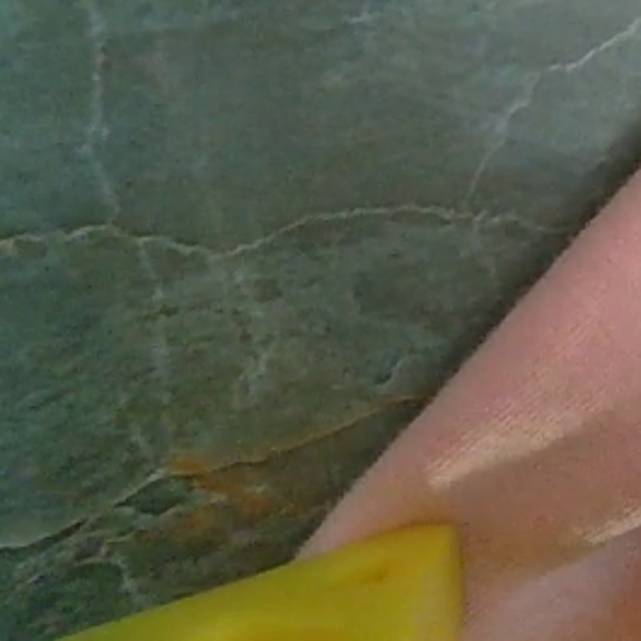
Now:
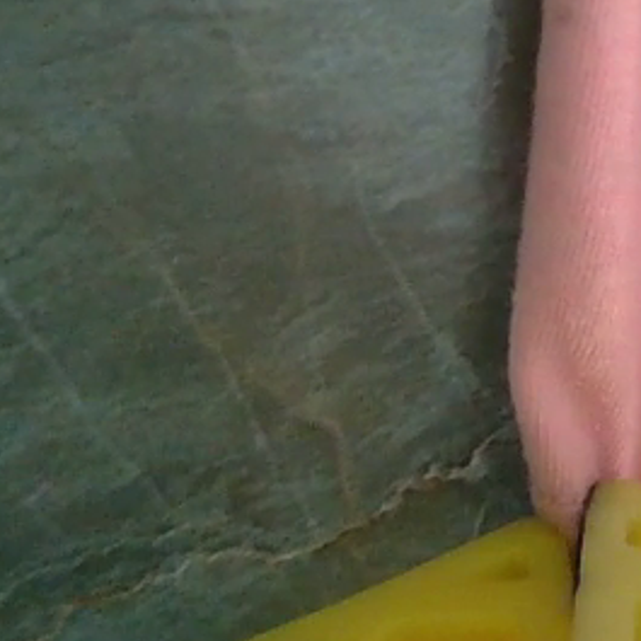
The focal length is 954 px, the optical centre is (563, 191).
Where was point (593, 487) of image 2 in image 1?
moved
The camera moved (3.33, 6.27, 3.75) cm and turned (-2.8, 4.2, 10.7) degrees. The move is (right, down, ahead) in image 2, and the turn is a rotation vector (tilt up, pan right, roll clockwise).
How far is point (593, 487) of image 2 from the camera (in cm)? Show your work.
In image 1: it moved, so can't triangulate
Depth by eye ≈ 9.1 cm
